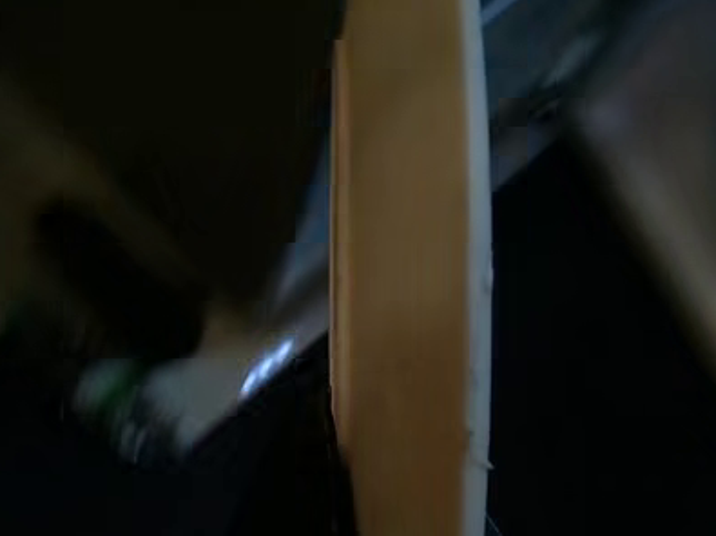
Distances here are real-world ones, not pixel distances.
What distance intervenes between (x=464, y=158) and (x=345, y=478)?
0.036 meters

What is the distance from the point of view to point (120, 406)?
2.241ft

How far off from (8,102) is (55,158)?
0.255ft

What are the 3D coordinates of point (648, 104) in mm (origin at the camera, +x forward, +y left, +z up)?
(945, -356, 201)

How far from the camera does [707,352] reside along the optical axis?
3.146 feet

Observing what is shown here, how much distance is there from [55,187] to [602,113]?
701 millimetres

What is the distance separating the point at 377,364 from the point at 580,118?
1.007 m

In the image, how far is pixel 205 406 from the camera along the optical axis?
70.9 cm

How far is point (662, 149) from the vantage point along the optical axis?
3.164 ft

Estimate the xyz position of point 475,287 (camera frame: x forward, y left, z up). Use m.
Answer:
(0.059, -0.009, -0.002)

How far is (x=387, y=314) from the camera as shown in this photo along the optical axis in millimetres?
70

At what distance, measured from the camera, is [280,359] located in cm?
77.1

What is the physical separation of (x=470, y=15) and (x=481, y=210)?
17 millimetres

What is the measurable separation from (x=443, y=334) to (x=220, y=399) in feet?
2.241

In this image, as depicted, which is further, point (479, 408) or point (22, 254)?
point (22, 254)

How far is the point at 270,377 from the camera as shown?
2.472 feet

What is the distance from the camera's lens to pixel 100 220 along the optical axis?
0.803 meters

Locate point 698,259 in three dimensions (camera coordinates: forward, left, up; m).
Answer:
(0.956, -0.428, 0.009)

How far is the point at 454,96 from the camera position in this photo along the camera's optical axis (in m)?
0.063

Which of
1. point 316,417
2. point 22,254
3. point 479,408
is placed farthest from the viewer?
point 22,254

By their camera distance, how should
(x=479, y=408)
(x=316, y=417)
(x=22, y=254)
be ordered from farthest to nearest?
(x=22, y=254) → (x=316, y=417) → (x=479, y=408)
